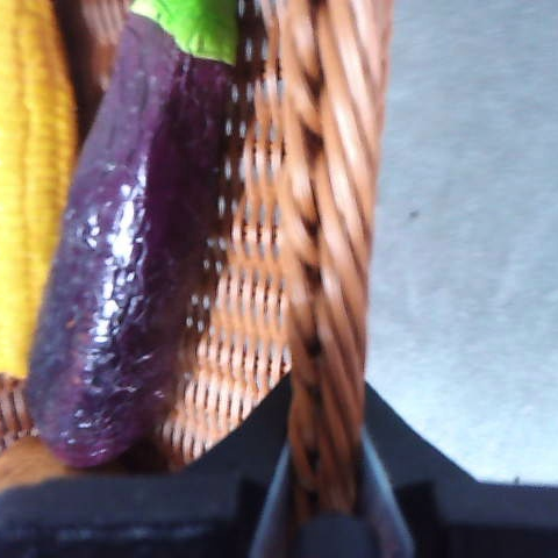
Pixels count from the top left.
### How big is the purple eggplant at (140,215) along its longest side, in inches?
5.1 in.

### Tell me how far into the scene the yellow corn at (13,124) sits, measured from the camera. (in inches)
6.9 in.

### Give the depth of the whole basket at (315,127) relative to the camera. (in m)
0.084 m.

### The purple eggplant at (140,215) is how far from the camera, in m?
0.143 m.

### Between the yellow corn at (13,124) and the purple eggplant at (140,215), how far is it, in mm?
73 mm.

